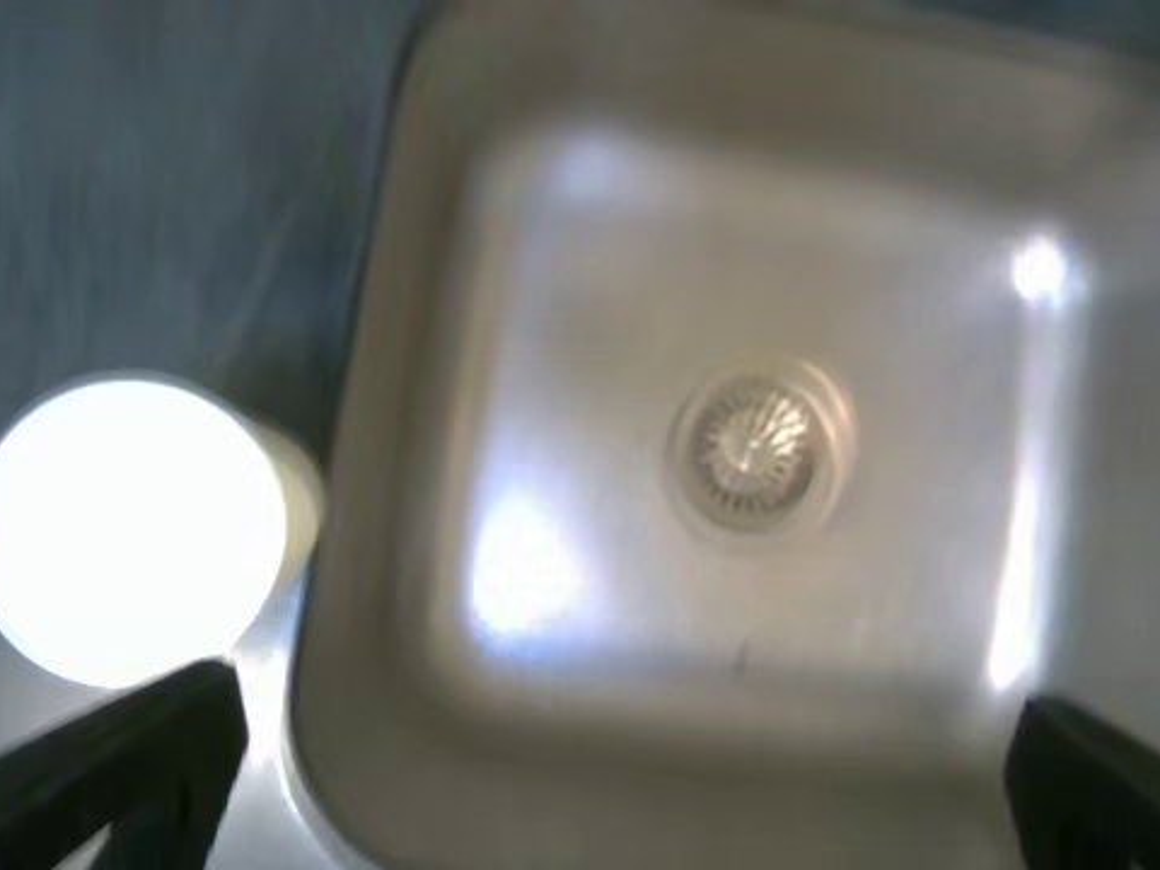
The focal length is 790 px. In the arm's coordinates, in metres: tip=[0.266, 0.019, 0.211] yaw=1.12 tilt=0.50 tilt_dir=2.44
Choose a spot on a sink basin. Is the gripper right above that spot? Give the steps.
Sink basin: pixel (830, 460)
Spot straight below the gripper: (561, 514)
Offset right in the picture ≈ 0.105 m
Offset up in the picture ≈ 0.022 m
Picture right, in the arm's axes = (cos(yaw), sin(yaw)) = (cos(1.12), sin(1.12)) = (0.436, 0.900)
Picture up, in the arm's axes = (-sin(yaw), cos(yaw)) = (-0.900, 0.436)
Move = offset right × picture right + offset up × picture up = 0.105 × (0.436, 0.900) + 0.022 × (-0.900, 0.436) = (0.026, 0.104) m
New position = tip + move = (0.266, 0.019) + (0.026, 0.104) = (0.292, 0.123) m
Distance to move = √(0.026² + 0.104²) = 0.107 m
Lined up (within 0.02 m)? 0.107 ≥ 0.02, so no
